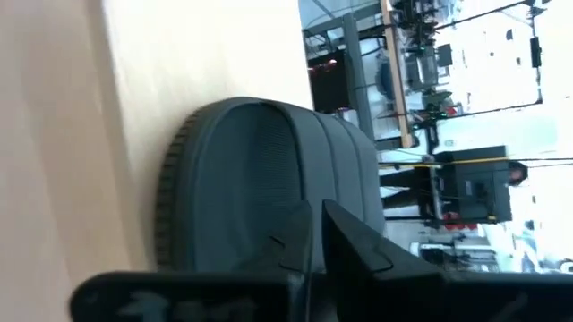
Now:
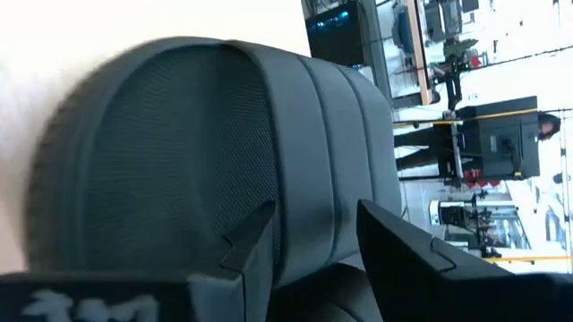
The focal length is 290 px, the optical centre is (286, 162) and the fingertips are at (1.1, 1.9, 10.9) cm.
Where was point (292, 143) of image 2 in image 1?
[312, 176]
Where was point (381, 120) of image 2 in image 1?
[367, 161]
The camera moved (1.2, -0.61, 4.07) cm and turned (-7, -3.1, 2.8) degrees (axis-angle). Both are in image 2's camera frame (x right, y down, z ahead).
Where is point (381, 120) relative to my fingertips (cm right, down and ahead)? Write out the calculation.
Same point in image 1: (367, 161)
Lens distortion: small
With the camera's turn undone = (367, 161) rotated by (7, 3.1, -2.8) degrees = (384, 121)
Shift in x = 384 - 381 = 3 px, too small to triangulate
Estimated depth ~ 14.0 cm
Right of the camera = (x - centre x) * depth / focal length = (381 - 286) * 14.0 / 290 = 4.6 cm
Down from the camera = (y - centre y) * depth / focal length = (120 - 162) * 14.0 / 290 = -2.0 cm
Offset = (right, down, depth) - fingertips = (4.6, -2.0, 14.0) - (1.1, 1.9, 10.9) = (3.5, -3.9, 3.1) cm
If I closed now, would that point be between the fingertips? no
